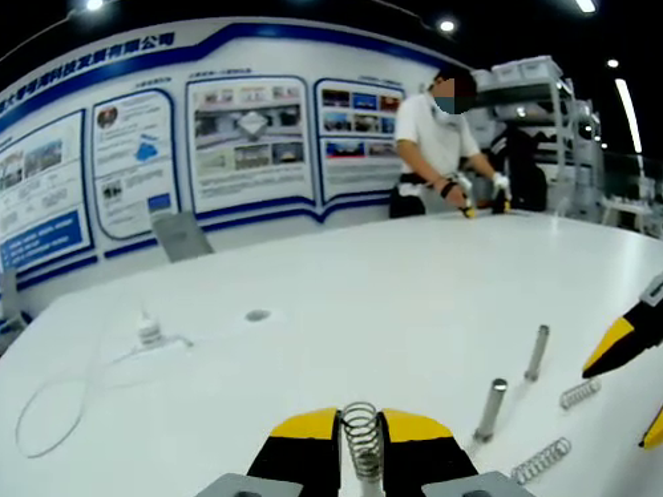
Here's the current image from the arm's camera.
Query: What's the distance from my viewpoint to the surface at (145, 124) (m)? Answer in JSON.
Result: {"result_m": 1.566}
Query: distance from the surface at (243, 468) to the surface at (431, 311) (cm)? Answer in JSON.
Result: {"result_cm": 31.5}
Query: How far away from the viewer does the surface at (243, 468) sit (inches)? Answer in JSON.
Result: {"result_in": 6.2}
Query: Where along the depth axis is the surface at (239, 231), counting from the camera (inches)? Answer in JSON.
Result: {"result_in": 81.2}
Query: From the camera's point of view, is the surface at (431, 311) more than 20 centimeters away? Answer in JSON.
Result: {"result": true}
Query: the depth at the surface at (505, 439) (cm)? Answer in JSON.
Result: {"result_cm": 14.8}
